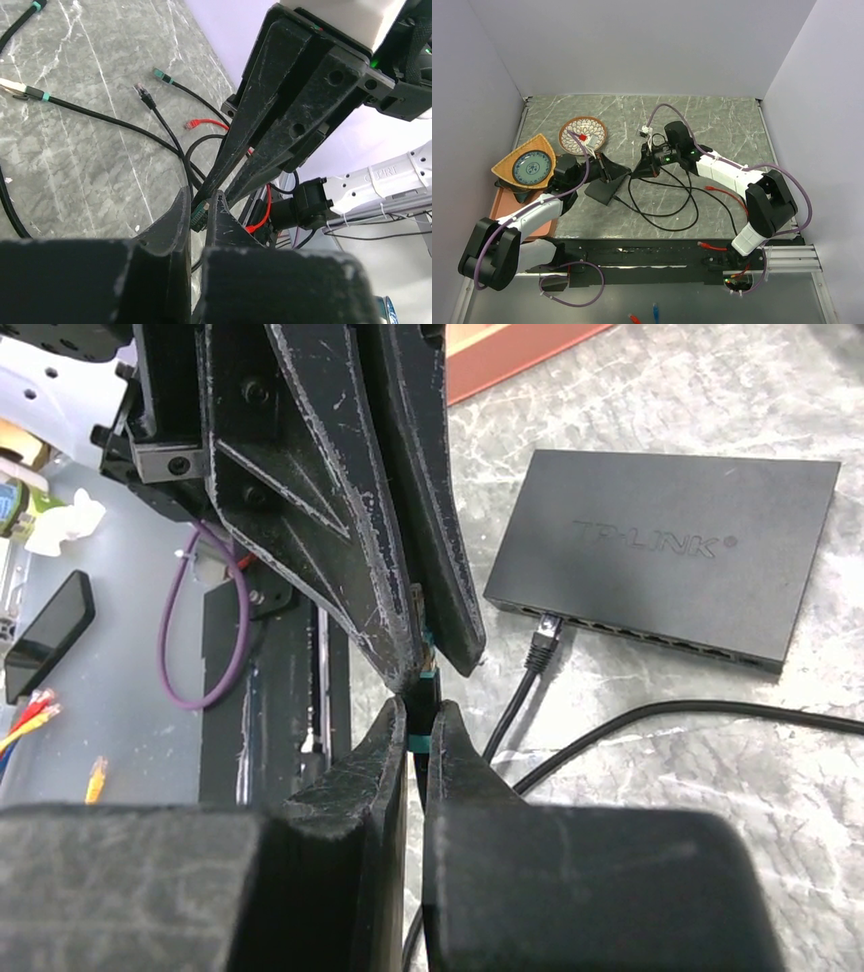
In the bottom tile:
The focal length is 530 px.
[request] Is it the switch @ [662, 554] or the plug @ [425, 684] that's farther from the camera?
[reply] The switch.
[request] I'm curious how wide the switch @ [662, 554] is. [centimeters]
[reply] 10.1 centimeters.
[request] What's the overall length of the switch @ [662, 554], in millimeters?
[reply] 158 millimeters.
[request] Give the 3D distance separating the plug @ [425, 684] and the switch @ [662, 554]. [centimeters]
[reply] 19.3 centimeters.
